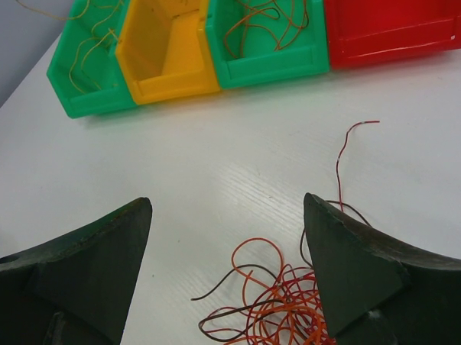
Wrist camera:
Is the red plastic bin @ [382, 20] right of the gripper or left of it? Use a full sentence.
Measured against the claw, the red plastic bin @ [382, 20] lies right.
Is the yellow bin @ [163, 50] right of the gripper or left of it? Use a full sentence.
Measured against the claw, the yellow bin @ [163, 50] lies left.
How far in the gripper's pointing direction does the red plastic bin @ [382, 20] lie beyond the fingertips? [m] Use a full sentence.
The red plastic bin @ [382, 20] lies ahead of the gripper tips, along the gripper axis, by 0.249 m.
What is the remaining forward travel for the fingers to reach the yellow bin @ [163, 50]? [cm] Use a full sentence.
Ignoring sideways offset, the yellow bin @ [163, 50] is ahead of the fingertips along the gripper's pointing direction by 32.8 cm.
